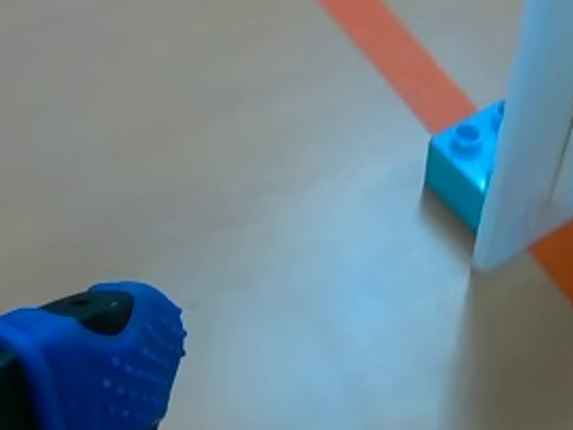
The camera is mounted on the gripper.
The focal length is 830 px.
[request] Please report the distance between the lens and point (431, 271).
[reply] 22.7 cm
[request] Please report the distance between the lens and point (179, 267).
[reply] 23.2 cm
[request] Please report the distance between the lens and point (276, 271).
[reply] 22.9 cm
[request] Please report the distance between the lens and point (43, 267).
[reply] 23.4 cm
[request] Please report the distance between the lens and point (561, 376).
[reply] 20.7 cm
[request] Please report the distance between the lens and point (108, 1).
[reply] 29.0 cm
